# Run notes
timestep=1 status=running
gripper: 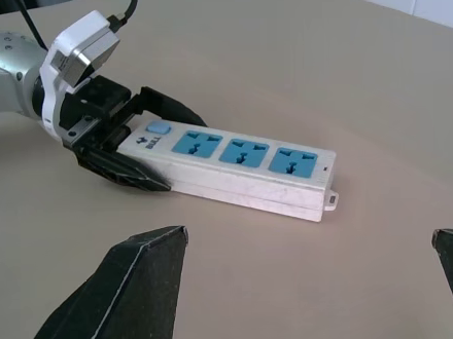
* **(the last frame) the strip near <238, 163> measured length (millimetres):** 173
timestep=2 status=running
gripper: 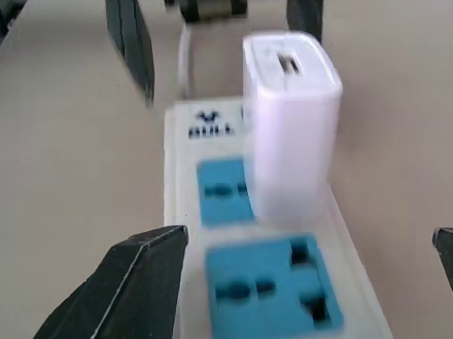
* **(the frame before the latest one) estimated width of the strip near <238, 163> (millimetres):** 59
